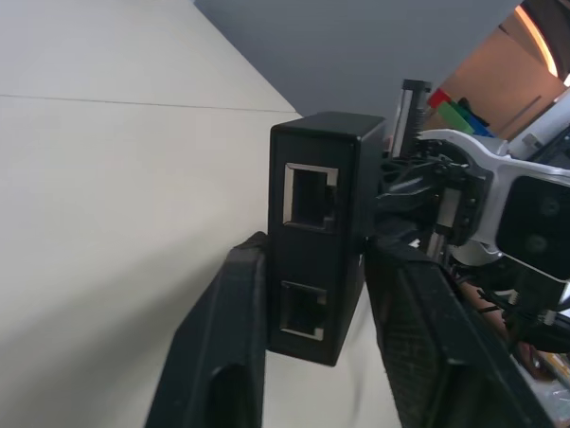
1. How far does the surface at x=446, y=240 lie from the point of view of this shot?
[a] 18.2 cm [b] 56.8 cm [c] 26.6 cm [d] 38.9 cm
[a] 18.2 cm
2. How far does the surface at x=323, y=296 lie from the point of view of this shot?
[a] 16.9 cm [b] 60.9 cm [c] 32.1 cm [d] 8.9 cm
[d] 8.9 cm
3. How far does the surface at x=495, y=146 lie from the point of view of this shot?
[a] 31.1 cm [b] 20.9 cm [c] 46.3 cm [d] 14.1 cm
[b] 20.9 cm
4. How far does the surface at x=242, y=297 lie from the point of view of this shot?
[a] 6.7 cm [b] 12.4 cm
[a] 6.7 cm
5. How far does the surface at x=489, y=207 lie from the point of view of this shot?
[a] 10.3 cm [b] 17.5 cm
[b] 17.5 cm
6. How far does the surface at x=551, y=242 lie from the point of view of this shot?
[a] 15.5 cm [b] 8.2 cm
[a] 15.5 cm
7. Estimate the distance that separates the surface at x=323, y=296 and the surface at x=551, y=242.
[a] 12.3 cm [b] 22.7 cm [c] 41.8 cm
[a] 12.3 cm
